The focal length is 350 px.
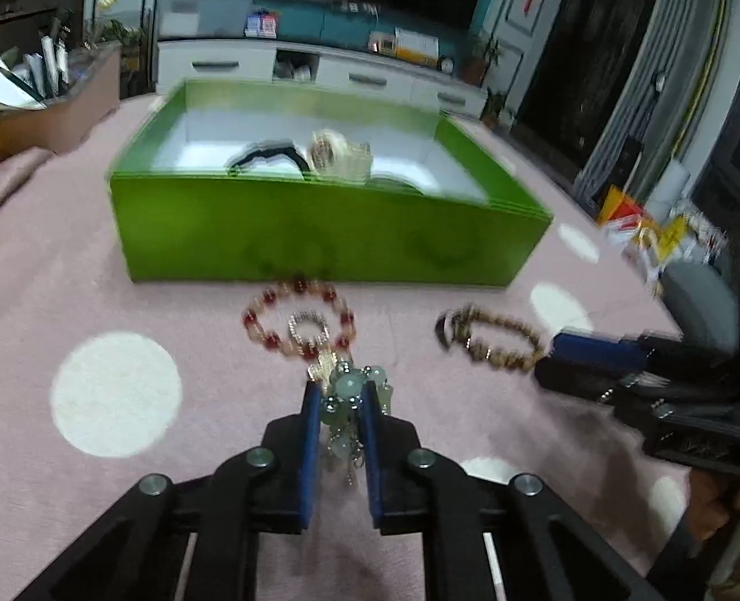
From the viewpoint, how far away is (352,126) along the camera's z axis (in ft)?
1.10

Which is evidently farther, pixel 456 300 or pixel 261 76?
pixel 261 76

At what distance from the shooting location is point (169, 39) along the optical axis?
1.10m

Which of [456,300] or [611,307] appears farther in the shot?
[611,307]

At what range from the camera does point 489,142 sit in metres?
0.59

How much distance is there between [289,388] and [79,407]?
4.25 inches

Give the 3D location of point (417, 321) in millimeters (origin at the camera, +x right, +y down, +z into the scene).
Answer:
(30, 13, 218)

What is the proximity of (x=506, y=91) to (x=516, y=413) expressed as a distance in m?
2.92

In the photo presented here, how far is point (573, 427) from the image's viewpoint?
194mm

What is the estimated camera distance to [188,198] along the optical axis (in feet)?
0.48

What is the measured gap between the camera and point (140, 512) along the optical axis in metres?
0.05

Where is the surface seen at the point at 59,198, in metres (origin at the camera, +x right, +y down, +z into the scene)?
(-0.261, -0.089, 0.198)

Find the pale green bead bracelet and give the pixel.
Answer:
(351, 396)

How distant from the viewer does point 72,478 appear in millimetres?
94

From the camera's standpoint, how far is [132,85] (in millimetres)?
1198

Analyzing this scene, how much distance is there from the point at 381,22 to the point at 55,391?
92.43 inches

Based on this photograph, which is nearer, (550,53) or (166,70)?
(166,70)
